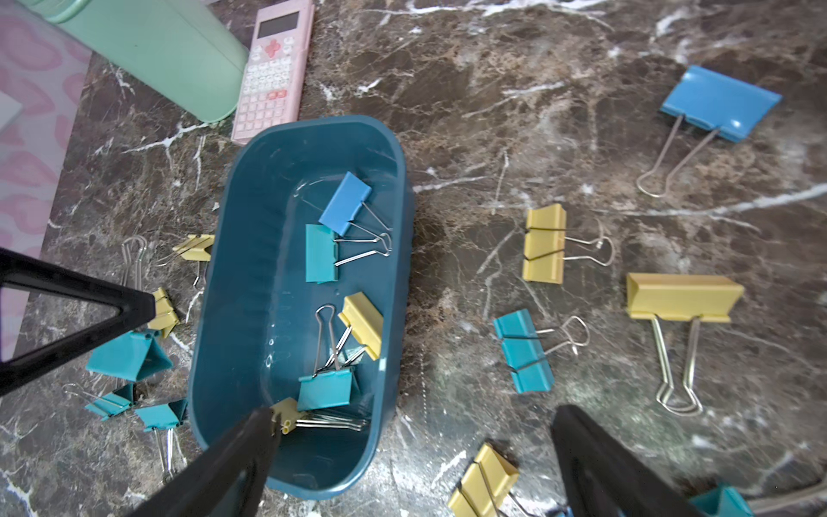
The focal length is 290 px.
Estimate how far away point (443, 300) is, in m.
0.240
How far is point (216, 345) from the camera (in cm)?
24.7
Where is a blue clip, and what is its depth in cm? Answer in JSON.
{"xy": [162, 417], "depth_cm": 30.2}
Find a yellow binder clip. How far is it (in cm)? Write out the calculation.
Location: (696, 298)
Edges: (681, 415), (685, 275)
Span in pixels = sqrt((685 - 681)^2 + (415 - 275)^2) = 140 px
True span: about 8.2 cm
Depth = focal length * true span / span in pixels = 290 * 8.2 / 140 = 17.0 cm
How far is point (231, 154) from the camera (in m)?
0.351
